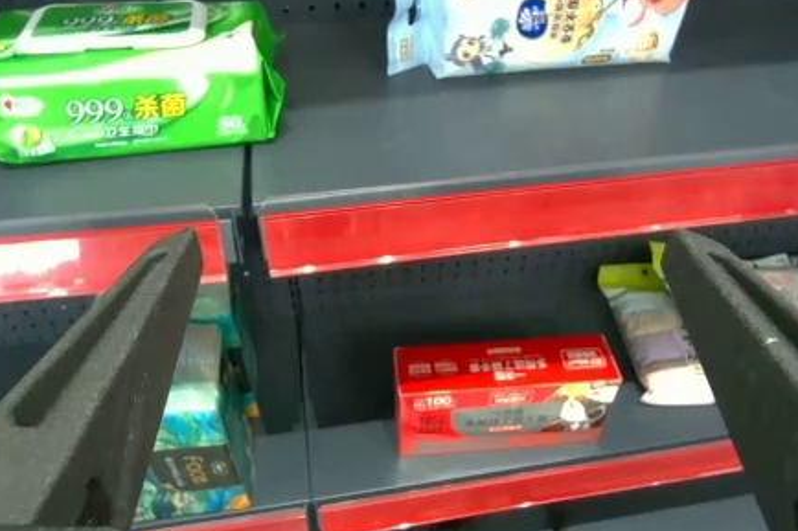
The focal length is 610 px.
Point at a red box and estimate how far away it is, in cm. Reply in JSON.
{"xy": [521, 392], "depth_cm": 63.5}
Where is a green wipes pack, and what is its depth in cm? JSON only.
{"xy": [94, 79], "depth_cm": 38.2}
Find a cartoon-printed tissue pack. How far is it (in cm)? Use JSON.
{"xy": [521, 2], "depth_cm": 45.9}
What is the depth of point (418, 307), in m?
0.876
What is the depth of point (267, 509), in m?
0.660
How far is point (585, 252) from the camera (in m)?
0.871
